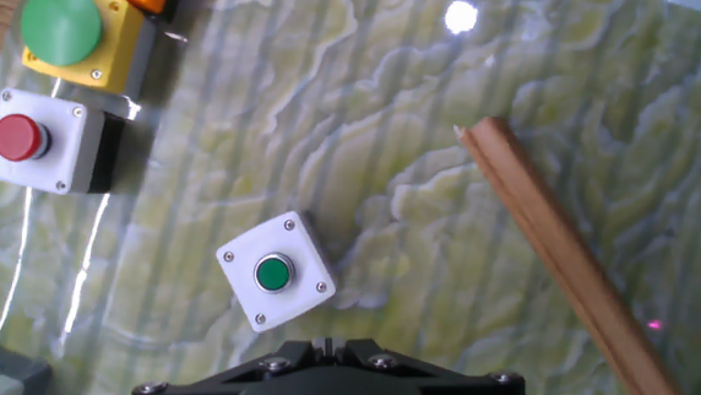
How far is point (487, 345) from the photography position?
1.583 feet

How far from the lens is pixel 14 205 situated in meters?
0.493

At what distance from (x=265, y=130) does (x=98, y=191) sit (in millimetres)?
151

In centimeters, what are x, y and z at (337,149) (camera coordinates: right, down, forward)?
(-1.1, -4.3, 48.5)

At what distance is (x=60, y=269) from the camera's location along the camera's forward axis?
1.615ft

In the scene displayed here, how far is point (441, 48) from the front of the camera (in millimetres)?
482

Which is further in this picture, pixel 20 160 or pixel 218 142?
pixel 218 142

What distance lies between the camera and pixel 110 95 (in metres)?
0.490

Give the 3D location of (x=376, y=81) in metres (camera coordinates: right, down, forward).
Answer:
(0.023, -0.101, 0.484)

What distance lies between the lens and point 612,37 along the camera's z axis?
0.478m

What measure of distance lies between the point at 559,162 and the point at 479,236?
0.092 m

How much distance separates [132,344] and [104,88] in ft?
0.731

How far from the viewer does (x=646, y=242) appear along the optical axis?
478mm

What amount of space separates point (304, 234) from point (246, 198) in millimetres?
98

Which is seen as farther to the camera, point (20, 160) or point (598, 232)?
point (598, 232)

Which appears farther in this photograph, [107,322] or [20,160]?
[107,322]

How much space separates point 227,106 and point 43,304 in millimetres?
242

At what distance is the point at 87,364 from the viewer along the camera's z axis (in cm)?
49.2

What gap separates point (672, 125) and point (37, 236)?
56.1 centimetres

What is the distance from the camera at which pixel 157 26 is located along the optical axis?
0.488 metres

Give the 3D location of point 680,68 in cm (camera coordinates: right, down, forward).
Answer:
(28.0, -11.0, 47.7)
